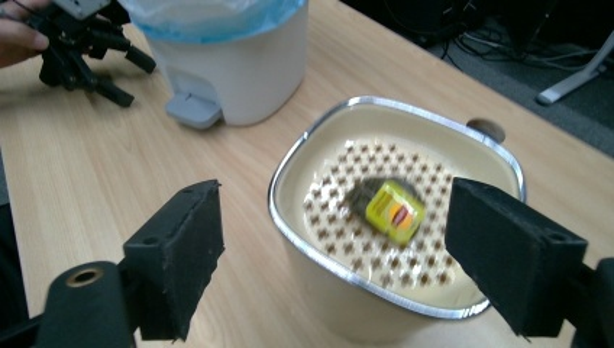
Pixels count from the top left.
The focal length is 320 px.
How far away from the viewer does the yellow packet near x=394, y=212 sit (m)?
0.192 m.

Depth estimate for the spot at pixel x=591, y=102, please. [m]
1.498 m.

What's the depth to the spot at pixel x=100, y=200 (m)?
0.333 m.

I'd like the distance from the camera to the spot at pixel x=559, y=231. [m]
0.064 m.

What depth does the camera see the spot at pixel x=287, y=238 at (m)?
0.170 m.

How much distance lies between the yellow packet near x=394, y=212 and the spot at pixel x=51, y=23, point to point (m)?
0.436 m.

The spot at pixel x=501, y=68 or the spot at pixel x=51, y=23: which one is nearer the camera?
The spot at pixel x=51, y=23.

